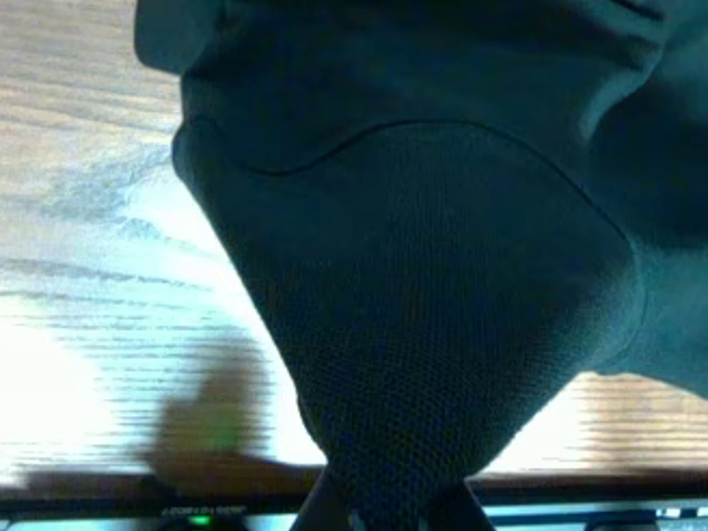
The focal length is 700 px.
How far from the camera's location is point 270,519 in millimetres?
395

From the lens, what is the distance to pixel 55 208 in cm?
37.4

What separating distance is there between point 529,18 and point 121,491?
344mm

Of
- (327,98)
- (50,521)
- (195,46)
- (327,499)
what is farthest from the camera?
(50,521)

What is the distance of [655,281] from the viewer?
1.182ft

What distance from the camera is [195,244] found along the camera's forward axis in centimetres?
38.5

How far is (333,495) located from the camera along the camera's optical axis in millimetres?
79

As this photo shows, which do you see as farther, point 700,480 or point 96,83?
point 700,480

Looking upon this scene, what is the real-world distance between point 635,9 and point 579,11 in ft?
0.103

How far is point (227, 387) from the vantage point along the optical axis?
40.6 centimetres

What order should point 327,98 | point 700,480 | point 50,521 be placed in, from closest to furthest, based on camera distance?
point 327,98 → point 50,521 → point 700,480

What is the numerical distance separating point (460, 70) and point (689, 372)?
0.732ft

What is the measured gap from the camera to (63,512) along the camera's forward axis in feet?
1.300

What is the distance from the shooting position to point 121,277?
1.266 ft

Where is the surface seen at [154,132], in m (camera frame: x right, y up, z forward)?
(-0.104, 0.070, 0.369)

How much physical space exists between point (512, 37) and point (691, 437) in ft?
0.913

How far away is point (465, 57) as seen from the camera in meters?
0.334

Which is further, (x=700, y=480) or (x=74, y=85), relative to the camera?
(x=700, y=480)

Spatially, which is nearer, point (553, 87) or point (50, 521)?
point (553, 87)

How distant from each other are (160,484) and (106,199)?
167 mm

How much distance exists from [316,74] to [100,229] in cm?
14.6

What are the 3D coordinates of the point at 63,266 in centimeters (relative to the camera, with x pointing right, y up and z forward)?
(-15.4, 0.0, 38.2)

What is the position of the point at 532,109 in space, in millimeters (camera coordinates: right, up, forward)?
(87, 76, 333)
